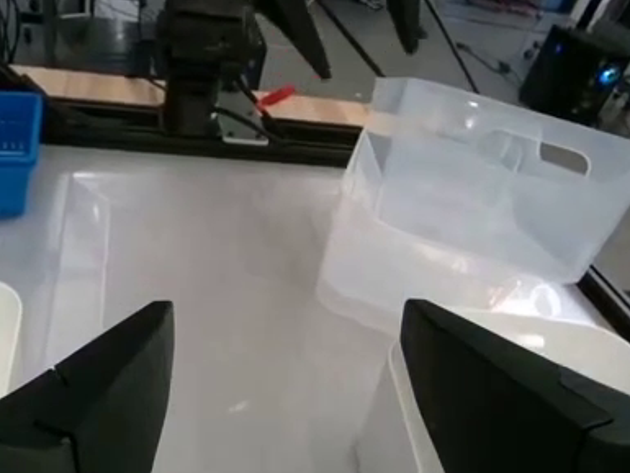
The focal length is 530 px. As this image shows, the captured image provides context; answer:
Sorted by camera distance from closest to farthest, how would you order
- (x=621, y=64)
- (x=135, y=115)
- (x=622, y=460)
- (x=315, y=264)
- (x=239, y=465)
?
(x=622, y=460), (x=239, y=465), (x=315, y=264), (x=135, y=115), (x=621, y=64)

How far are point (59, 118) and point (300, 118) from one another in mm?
282

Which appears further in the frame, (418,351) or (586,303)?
(586,303)

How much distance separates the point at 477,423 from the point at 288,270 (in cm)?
36.7

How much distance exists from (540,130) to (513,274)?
107mm

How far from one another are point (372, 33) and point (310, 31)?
369.6cm

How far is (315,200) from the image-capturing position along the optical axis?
0.542 meters

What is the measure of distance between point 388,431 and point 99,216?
0.299 meters

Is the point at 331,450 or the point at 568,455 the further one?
the point at 331,450

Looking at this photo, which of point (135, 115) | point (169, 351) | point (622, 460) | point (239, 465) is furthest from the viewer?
point (135, 115)

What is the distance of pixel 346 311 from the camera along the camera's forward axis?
0.419m

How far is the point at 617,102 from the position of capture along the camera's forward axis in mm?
3362

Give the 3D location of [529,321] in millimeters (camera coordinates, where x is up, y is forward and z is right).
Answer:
(-46, 302, 114)

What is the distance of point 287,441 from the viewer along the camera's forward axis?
1.055 ft

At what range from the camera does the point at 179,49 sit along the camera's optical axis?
0.475 meters

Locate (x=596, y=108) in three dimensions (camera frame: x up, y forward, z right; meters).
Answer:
(0.726, 3.225, 1.586)

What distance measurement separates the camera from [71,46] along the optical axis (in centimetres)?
227.6

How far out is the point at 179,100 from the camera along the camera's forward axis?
1.718 feet

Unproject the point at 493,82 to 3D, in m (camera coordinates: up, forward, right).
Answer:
(0.965, 3.492, 1.104)

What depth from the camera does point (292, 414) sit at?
0.338m

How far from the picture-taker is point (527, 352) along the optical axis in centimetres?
8.5

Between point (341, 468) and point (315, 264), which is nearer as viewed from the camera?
point (341, 468)

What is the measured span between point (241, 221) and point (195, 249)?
0.203ft
